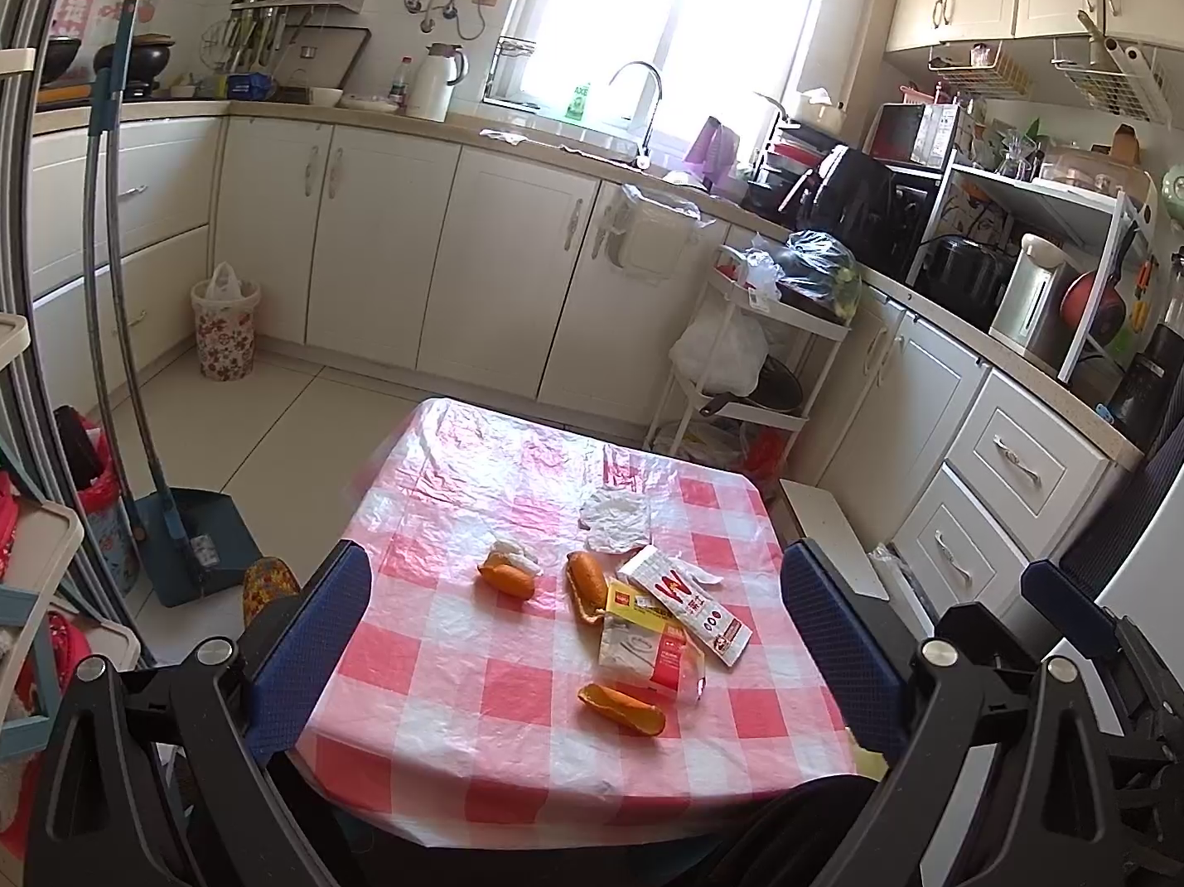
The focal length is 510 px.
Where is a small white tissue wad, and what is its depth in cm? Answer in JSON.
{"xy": [514, 555], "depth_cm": 46.5}
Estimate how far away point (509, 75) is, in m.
1.576
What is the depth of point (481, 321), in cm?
138.9
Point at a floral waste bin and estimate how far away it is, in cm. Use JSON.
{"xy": [226, 330], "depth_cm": 116.2}
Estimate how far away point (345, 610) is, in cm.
9.5
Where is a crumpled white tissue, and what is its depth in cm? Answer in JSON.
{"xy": [616, 517], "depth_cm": 57.7}
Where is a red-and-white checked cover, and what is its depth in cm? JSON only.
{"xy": [493, 707], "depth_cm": 33.0}
